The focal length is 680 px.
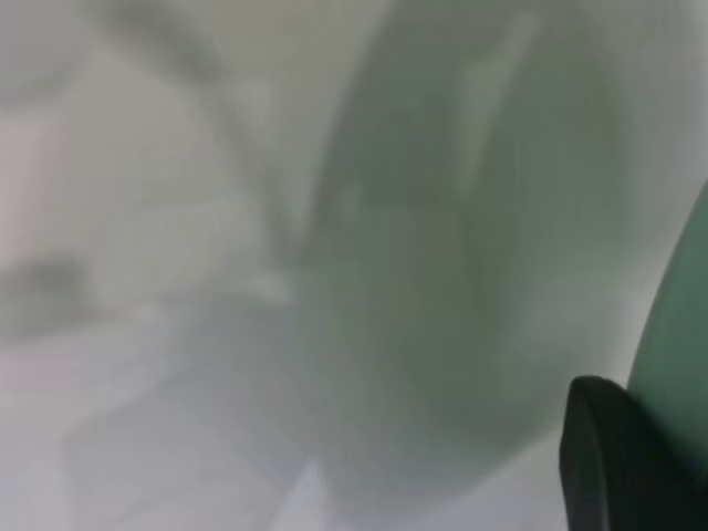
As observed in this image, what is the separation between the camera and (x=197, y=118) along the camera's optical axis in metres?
0.131

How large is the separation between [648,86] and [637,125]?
1.4cm

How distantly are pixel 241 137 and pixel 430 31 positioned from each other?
62 millimetres

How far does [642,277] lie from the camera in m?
0.259

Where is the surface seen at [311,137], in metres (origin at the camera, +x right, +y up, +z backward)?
(-0.011, 0.030, -0.150)

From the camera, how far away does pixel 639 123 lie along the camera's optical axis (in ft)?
0.787

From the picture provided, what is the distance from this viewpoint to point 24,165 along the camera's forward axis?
0.367 ft

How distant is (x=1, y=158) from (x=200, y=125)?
0.117ft

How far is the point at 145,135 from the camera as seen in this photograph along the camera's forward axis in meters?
0.124

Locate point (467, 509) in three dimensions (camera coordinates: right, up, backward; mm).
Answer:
(33, -74, -215)

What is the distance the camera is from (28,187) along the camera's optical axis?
0.113 meters

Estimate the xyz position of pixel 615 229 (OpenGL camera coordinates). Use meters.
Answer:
(0.090, 0.016, -0.241)

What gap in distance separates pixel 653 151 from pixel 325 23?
0.152m

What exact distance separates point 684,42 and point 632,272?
0.086 m

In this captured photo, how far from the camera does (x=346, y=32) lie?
0.152 meters

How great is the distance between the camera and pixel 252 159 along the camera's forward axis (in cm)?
14.0

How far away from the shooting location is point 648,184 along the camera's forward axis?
0.820ft
